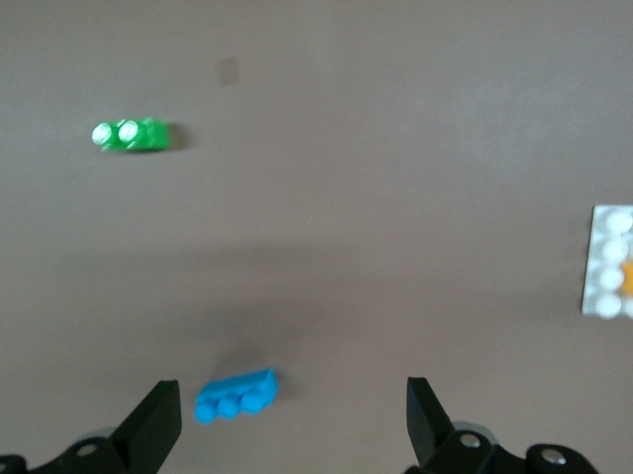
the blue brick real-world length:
0.106 m.
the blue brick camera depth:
0.474 m.
